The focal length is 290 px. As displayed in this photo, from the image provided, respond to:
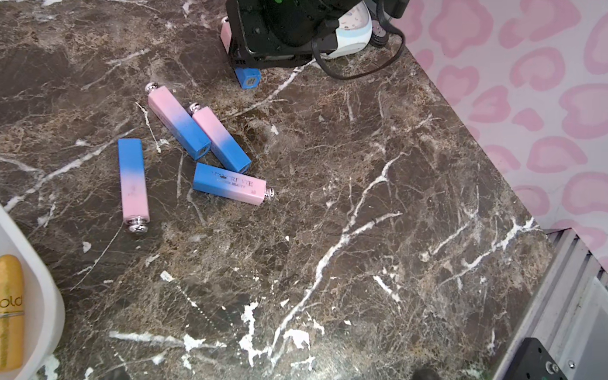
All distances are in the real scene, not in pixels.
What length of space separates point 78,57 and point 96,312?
0.755 feet

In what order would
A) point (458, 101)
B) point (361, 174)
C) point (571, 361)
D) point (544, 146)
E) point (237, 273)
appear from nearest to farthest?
point (237, 273) → point (361, 174) → point (571, 361) → point (544, 146) → point (458, 101)

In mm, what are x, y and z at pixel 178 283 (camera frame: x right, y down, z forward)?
(-111, 77, 242)

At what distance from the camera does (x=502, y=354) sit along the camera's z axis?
370mm

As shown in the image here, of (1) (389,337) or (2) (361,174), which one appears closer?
(1) (389,337)

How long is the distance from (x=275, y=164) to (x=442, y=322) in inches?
10.09

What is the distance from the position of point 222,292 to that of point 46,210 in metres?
0.159

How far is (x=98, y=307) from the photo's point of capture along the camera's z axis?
211 millimetres

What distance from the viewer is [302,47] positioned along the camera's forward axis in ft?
0.889

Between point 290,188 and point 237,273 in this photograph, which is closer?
point 237,273

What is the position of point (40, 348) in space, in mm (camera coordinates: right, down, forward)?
(-146, 82, 141)

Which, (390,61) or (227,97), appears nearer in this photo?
(227,97)

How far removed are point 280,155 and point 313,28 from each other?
0.128 m

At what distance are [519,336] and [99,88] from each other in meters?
0.552

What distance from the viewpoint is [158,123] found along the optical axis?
286 mm

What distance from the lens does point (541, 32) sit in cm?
45.6

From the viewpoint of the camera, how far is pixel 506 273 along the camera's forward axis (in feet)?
1.384

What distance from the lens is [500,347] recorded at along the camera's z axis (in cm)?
37.2

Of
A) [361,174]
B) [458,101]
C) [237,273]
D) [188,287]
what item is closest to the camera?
[188,287]

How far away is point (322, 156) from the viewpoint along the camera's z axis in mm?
360

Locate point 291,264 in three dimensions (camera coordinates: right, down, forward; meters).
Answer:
(-0.014, 0.072, 0.294)

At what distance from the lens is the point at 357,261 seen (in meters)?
0.329

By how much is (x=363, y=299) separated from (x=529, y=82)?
40.3cm
